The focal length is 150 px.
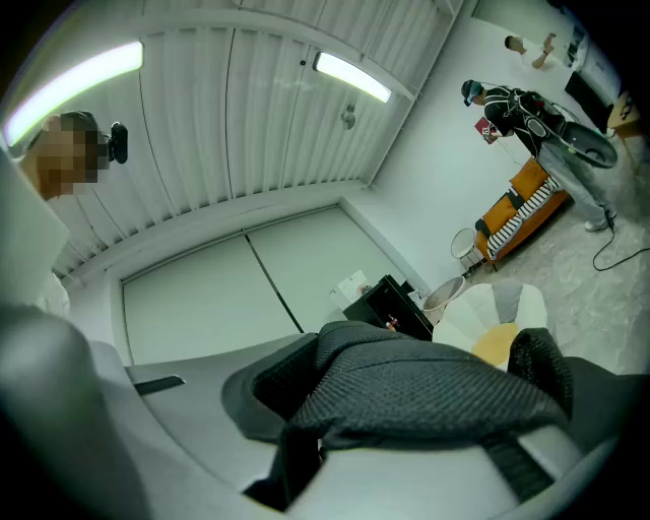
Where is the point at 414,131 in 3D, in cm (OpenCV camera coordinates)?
(166.6, -228.7, 207.7)

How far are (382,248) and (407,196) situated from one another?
1.31 meters

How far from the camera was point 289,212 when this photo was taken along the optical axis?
7.426ft

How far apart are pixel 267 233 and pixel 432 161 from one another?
299.3 cm

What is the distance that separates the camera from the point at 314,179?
2415 millimetres

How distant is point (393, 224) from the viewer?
2646 millimetres

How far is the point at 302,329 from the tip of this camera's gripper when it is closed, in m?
1.51

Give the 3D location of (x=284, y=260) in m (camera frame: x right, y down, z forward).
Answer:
(-0.469, 0.042, 1.839)

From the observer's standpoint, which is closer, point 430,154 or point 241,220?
point 241,220

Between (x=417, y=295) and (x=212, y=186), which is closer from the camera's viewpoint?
(x=212, y=186)

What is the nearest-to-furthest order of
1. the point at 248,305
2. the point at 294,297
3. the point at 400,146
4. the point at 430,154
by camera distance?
the point at 248,305
the point at 294,297
the point at 430,154
the point at 400,146

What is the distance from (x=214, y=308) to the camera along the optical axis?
4.246ft

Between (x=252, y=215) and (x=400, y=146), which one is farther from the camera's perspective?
(x=400, y=146)

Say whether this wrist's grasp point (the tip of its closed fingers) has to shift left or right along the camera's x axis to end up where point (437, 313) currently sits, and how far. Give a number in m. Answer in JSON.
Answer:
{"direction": "right", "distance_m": 1.340}

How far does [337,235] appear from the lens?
2.37 metres

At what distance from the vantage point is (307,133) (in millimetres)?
1641

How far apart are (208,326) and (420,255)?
3063 millimetres

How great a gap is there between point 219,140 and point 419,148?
120.89 inches

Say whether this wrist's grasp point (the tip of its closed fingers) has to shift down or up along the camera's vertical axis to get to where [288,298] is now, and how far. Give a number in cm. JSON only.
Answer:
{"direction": "down", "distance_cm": 38.6}

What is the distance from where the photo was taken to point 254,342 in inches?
48.91

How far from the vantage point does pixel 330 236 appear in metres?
2.31

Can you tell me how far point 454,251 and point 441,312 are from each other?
5.024 ft

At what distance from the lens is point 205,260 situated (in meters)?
1.53

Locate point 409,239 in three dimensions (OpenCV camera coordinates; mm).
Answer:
(1552, -322, 2532)

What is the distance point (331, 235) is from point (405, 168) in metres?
2.04

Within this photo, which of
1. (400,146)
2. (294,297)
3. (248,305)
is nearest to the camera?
(248,305)

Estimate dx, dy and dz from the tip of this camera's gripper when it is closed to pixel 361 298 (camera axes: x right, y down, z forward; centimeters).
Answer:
(30.4, 27.0, 106.0)
